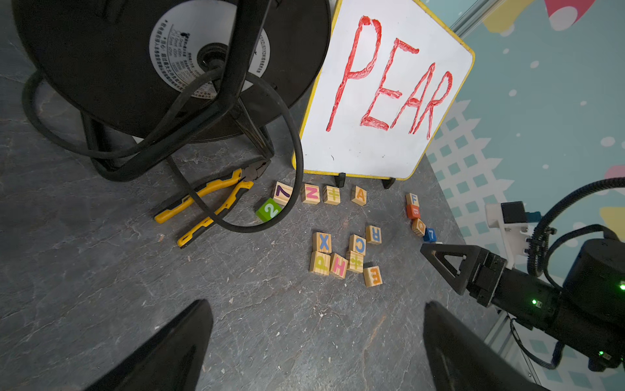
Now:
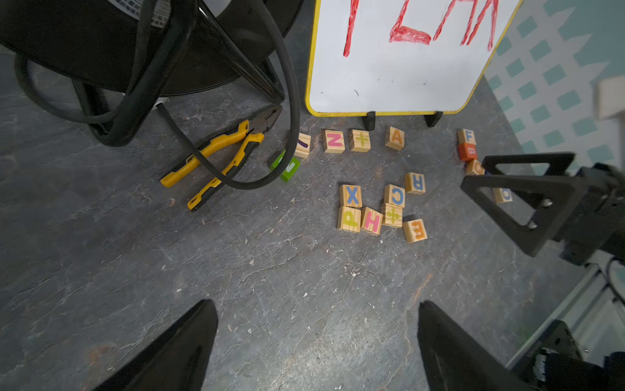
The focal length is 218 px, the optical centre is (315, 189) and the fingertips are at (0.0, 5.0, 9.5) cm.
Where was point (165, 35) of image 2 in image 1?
[205, 110]
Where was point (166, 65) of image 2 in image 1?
[198, 129]
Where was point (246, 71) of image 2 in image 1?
[250, 132]
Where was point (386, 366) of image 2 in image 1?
out of view
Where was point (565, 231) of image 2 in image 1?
[477, 278]
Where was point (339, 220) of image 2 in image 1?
[311, 264]
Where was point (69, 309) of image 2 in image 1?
[33, 347]
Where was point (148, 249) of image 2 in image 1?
[131, 283]
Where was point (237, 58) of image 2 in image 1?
[247, 123]
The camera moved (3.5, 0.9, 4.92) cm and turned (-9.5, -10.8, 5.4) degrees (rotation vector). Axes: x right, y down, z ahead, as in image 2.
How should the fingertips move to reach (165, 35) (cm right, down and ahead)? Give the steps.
In image 1: (205, 110)
Lens distortion: small
Without the rotation = (205, 110) rotated by (9.5, 10.8, -5.4) degrees = (239, 83)
Disparity in x = 239 - 165 = 74 px
Pixels from centre = 239 - 315 = -76 px
Depth = (focal length × move right - pixels from centre × move ahead) / disparity = (218 × 3.5 - (-76) × 4.92) / 74 = (763 - (-373.92)) / 74 = 1136.92 / 74 = 15.4 cm
Right of the camera ≈ -10.6 cm
Down from the camera ≈ -10.2 cm
Offset = (right, down, depth) - fingertips = (-10.6, -10.2, 15.4) - (0.0, 5.0, 9.5) = (-10.6, -15.2, 5.9) cm
Would the fingertips close on that exact spot? no
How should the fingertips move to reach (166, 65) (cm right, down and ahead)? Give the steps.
In image 1: (198, 129)
Lens distortion: small
Without the rotation = (198, 129) rotated by (9.5, 10.8, -5.4) degrees = (235, 104)
Disparity in x = 235 - 166 = 69 px
Pixels from centre = 235 - 315 = -80 px
Depth = (focal length × move right - pixels from centre × move ahead) / disparity = (218 × 3.5 - (-80) × 4.92) / 69 = (763 - (-393.6)) / 69 = 1156.6 / 69 = 16.8 cm
Right of the camera ≈ -11.5 cm
Down from the camera ≈ -8.9 cm
Offset = (right, down, depth) - fingertips = (-11.5, -8.9, 16.8) - (0.0, 5.0, 9.5) = (-11.5, -13.9, 7.3) cm
Would the fingertips close on that exact spot? no
